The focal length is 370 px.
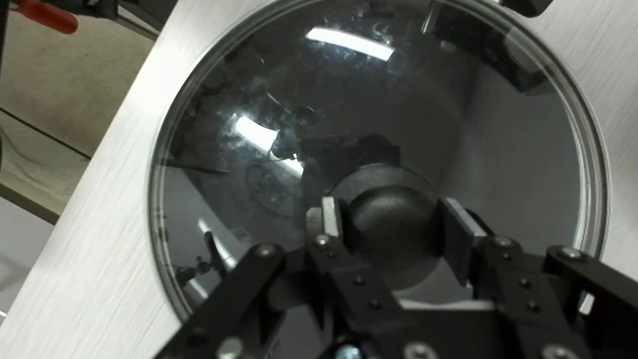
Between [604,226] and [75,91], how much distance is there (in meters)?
1.450

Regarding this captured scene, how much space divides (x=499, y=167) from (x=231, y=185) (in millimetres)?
155

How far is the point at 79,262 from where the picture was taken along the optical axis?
1.057ft

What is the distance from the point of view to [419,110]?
208 mm

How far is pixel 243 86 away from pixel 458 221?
0.134 meters

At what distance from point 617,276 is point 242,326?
10.8 centimetres

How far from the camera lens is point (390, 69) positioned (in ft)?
0.671

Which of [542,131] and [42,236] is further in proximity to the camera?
[42,236]

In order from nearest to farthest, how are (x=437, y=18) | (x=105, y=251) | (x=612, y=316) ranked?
(x=612, y=316)
(x=437, y=18)
(x=105, y=251)

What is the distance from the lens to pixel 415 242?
0.155 metres

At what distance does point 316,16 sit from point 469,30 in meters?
0.084

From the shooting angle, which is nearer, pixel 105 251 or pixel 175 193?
pixel 175 193

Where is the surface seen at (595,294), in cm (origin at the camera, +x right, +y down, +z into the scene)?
(7.8, 3.2, 10.4)

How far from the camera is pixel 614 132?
0.326m

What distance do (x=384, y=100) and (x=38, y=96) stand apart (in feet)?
4.705

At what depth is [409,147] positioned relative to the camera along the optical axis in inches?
8.25

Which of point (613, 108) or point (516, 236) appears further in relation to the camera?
point (613, 108)

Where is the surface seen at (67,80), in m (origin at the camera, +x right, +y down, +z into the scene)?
(-0.841, -0.336, 1.219)

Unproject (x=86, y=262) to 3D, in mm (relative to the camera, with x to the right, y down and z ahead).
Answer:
(-205, 72, 323)

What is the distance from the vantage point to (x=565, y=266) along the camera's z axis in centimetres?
11.2

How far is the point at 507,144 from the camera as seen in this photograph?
21.0cm

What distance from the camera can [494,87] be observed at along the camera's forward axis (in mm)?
206

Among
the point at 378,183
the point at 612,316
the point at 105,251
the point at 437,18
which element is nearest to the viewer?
the point at 612,316
